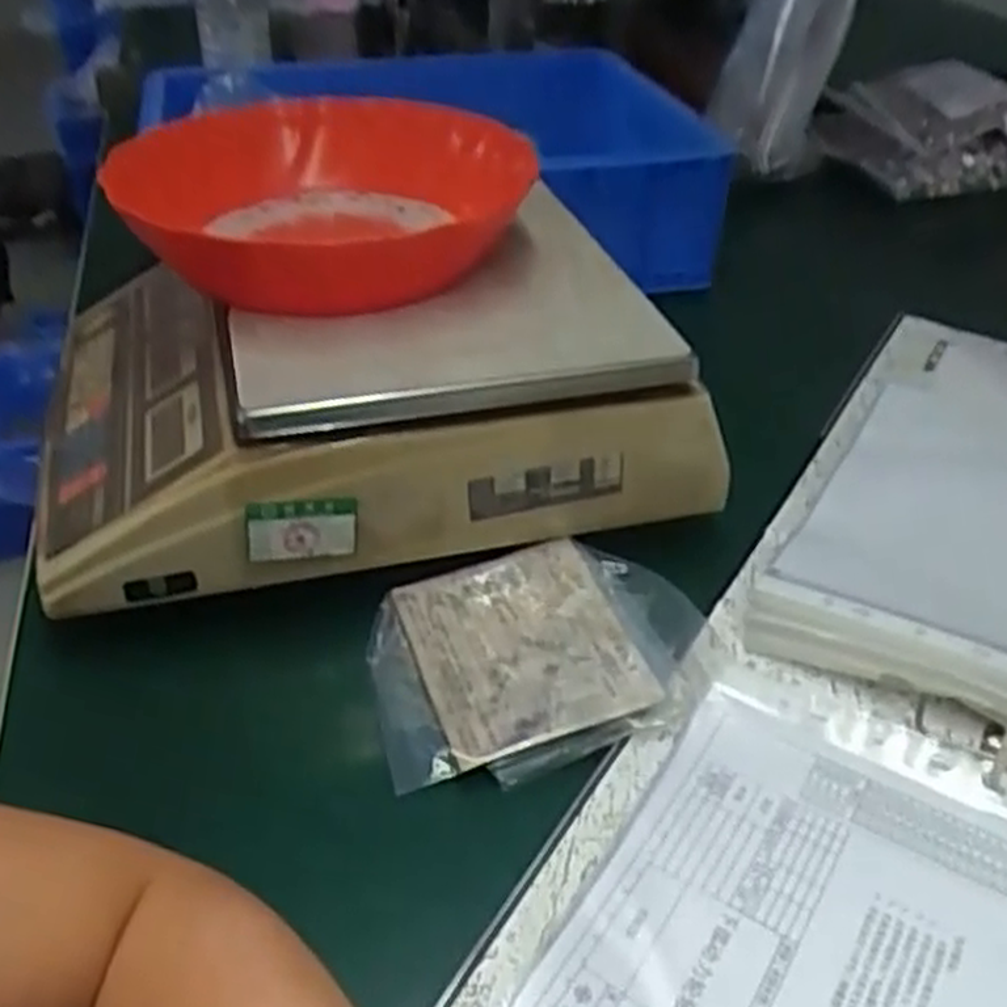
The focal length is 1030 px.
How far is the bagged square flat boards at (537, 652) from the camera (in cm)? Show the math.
Endpoints: (377, 713), (702, 614)
Real span ≈ 15.1 cm
Span in pixels = sqrt((702 - 377)^2 + (713 - 614)^2) = 340 px
Depth = focal length * real span / span in pixels = 1030 * 15.1 / 340 = 45.7 cm
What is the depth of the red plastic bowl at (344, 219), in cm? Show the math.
Endpoints: (98, 172), (539, 172)
Real span ≈ 22.0 cm
Span in pixels = 539 - 98 = 441 px
Depth = focal length * real span / span in pixels = 1030 * 22.0 / 441 = 51.4 cm
